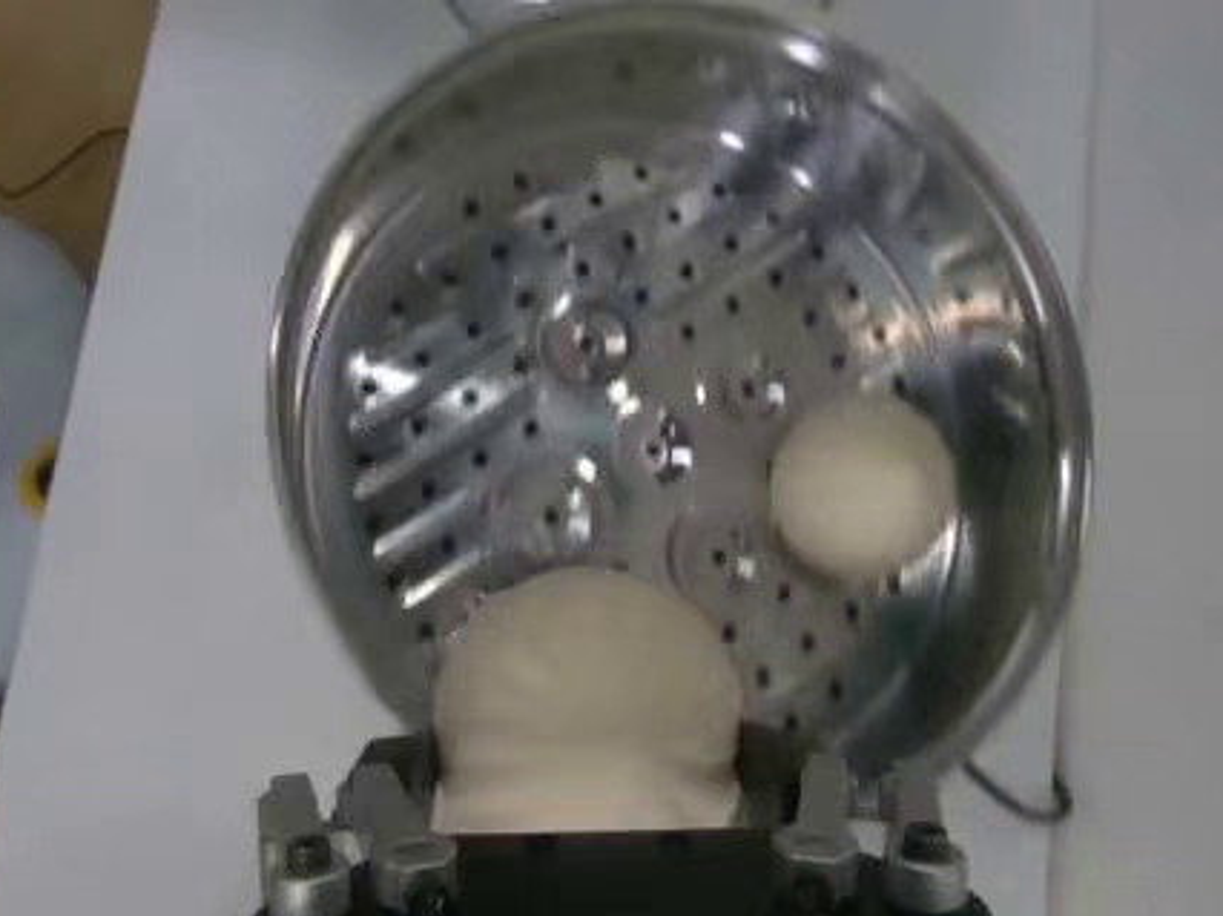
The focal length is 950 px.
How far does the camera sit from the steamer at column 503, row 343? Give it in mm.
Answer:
391 mm or so.
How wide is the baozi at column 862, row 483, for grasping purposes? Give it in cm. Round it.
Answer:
Around 7 cm across.
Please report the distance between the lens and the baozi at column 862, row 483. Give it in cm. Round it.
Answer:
I'd say 37 cm.
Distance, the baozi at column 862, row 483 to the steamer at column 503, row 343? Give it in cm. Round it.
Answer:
They're about 16 cm apart.
